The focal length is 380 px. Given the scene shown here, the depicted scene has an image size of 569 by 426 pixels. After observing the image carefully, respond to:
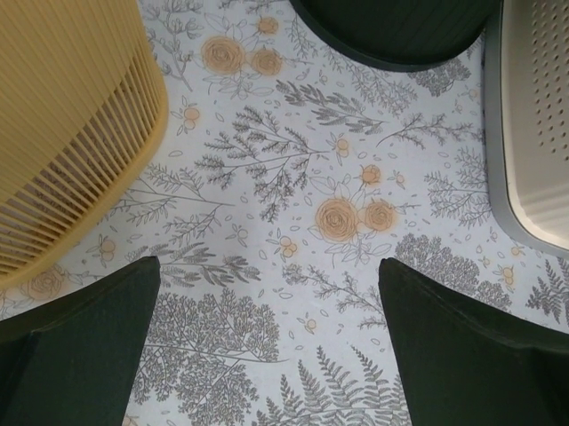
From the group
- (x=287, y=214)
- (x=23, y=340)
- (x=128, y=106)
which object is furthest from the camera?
(x=287, y=214)

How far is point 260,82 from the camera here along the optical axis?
1.151 ft

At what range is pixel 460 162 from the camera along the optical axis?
38.4 cm

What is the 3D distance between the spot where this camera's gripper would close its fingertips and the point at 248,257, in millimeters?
169

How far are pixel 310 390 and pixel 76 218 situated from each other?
22.3cm

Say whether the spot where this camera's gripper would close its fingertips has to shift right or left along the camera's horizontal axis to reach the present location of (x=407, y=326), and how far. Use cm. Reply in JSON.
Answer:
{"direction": "right", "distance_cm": 4.5}

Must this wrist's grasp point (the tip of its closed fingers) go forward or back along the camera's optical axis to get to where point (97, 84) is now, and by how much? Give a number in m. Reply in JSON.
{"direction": "forward", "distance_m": 0.048}

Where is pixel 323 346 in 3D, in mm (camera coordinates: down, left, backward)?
(111, -32, -315)

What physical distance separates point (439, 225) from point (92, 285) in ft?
1.063

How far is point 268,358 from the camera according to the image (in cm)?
30.3

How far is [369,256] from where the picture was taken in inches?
13.41

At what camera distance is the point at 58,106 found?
0.603ft

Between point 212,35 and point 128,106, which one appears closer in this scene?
point 128,106

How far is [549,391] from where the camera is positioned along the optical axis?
5.9 centimetres

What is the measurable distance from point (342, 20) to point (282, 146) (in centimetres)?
13.5

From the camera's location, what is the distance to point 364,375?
0.318m

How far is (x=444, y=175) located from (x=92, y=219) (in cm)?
31.7

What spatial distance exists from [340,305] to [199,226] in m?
0.136

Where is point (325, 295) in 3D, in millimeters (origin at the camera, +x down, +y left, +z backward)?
(71, -35, -324)

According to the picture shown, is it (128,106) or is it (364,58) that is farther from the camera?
(364,58)

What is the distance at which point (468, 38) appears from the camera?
38.4cm

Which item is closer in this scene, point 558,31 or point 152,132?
point 152,132

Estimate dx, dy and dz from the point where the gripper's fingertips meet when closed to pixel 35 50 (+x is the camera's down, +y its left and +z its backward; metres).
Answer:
(-0.088, 0.098, -0.006)

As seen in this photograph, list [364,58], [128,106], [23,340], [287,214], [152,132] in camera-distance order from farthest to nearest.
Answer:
[364,58]
[287,214]
[152,132]
[128,106]
[23,340]

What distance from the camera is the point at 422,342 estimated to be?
0.108m

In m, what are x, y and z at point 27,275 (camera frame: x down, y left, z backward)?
(0.044, 0.183, -0.264)

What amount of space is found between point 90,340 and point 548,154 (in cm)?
37.6
